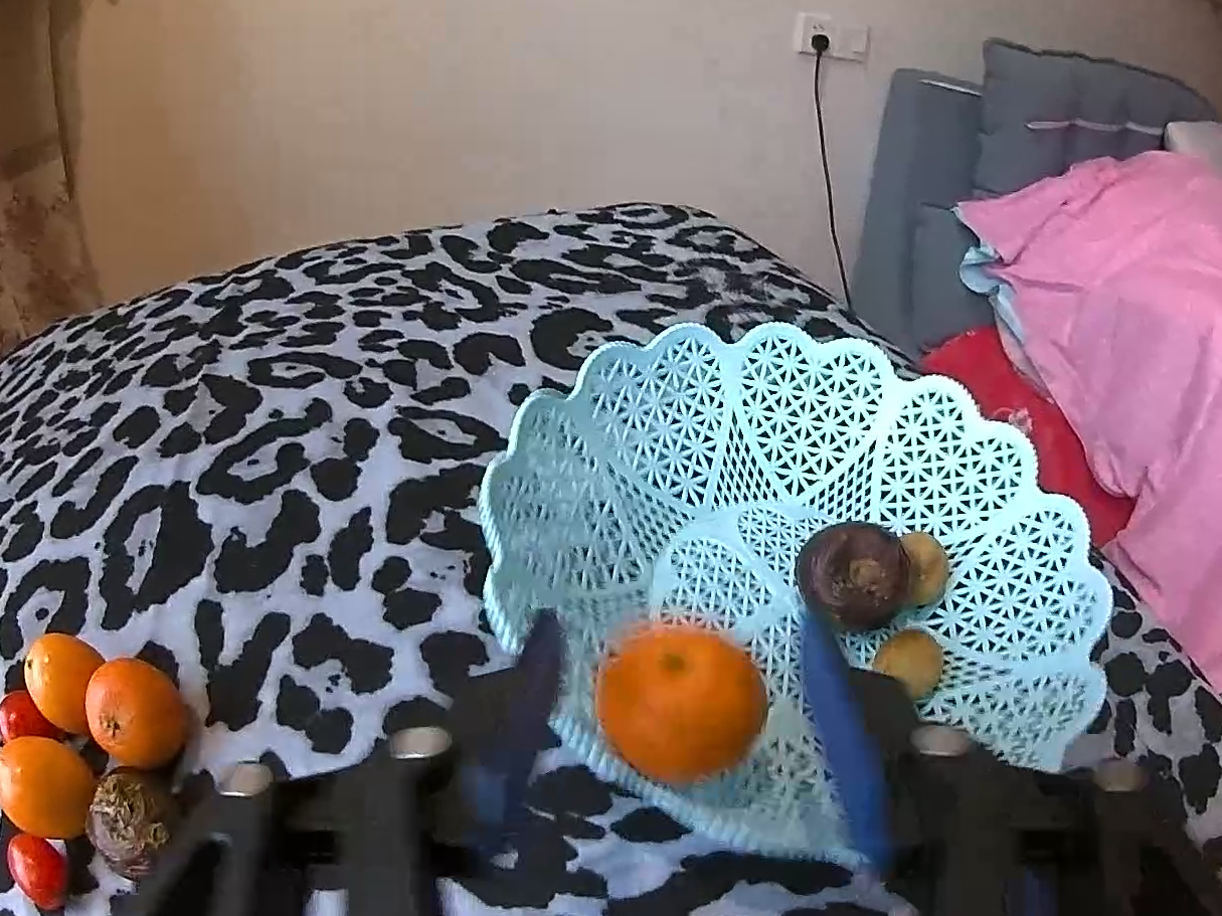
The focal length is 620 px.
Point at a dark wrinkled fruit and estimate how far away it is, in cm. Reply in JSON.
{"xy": [851, 574], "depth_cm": 21.1}
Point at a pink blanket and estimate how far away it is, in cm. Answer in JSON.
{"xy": [1181, 329], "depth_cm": 72.3}
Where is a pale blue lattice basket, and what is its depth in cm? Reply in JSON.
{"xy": [678, 479], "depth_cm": 25.9}
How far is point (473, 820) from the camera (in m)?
0.066
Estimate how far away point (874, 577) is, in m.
0.208
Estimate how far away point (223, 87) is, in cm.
70.2
